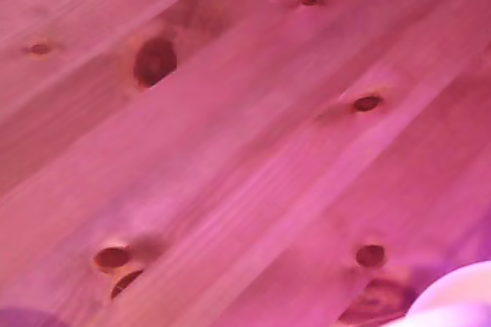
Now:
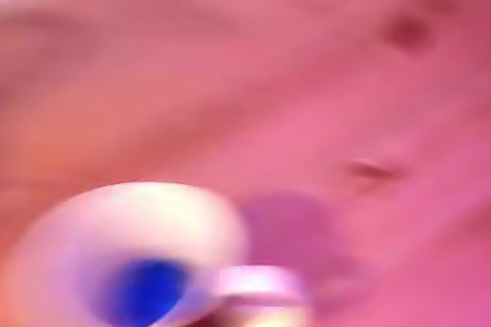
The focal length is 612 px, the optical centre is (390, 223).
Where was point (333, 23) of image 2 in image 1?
[57, 61]
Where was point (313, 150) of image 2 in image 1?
[35, 239]
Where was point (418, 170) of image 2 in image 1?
[181, 239]
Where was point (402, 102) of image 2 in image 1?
[154, 150]
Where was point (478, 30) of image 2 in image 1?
[244, 42]
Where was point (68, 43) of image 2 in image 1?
out of view
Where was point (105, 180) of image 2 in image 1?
out of view
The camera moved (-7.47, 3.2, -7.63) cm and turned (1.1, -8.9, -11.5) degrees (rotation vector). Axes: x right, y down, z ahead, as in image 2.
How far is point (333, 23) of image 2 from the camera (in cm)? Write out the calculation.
In image 1: (57, 61)
Lens distortion: small
Without the rotation = (57, 61) rotated by (-1.1, 8.9, 11.5) degrees = (206, 34)
Parallax in x = 206 − 333 = -127 px
Pixels from centre = 206 − 390 = -184 px
Depth = (focal length × move right − pixels from centre × move ahead) ÷ parallax = (612 × (-7.47) − (-184) × (-7.63)) ÷ (-127) = (-4571.64 − 1403.92) ÷ (-127) = -5975.56 ÷ (-127) = 47.1 cm
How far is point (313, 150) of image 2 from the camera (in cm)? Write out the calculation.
In image 1: (35, 239)
Lens distortion: small
Without the rotation = (35, 239) rotated by (-1.1, 8.9, 11.5) degrees = (154, 192)
Parallax in x = 154 − 313 = -159 px
Pixels from centre = 154 − 390 = -236 px
Depth = (focal length × move right − pixels from centre × move ahead) ÷ parallax = (612 × (-7.47) − (-236) × (-7.63)) ÷ (-159) = (-4571.64 − 1800.68) ÷ (-159) = -6372.32 ÷ (-159) = 40.1 cm
